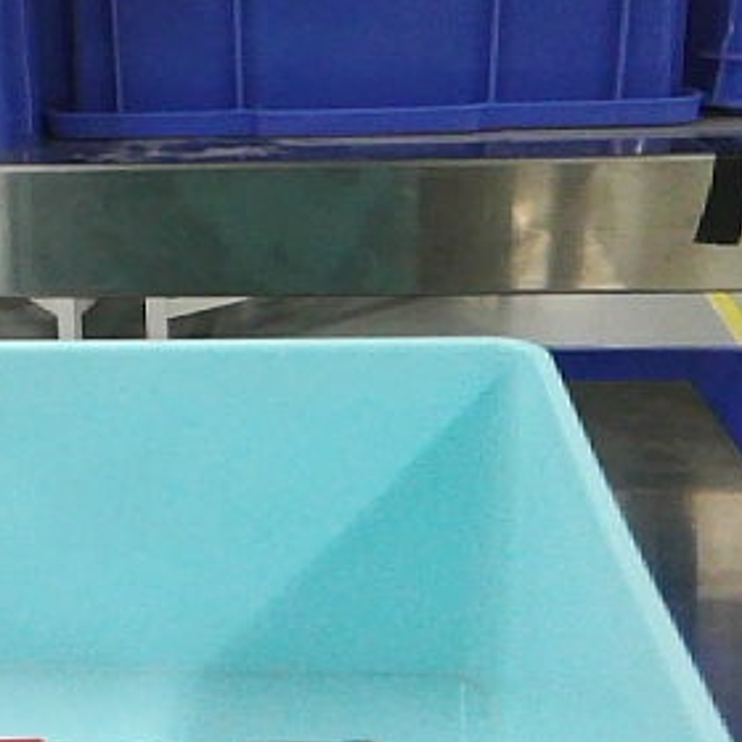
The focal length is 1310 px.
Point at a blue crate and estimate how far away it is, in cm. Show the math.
Pixel: (271, 6)
Opposite edges: (75, 11), (685, 11)
Size in pixels = 685 - 75 = 610 px
Actual size ~ 32.3 cm
Distance = focal length * actual size / size in pixels = 1310 * 32.3 / 610 = 69.4 cm
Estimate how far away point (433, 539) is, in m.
0.359
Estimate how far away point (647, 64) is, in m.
0.700
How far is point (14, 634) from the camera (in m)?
0.379
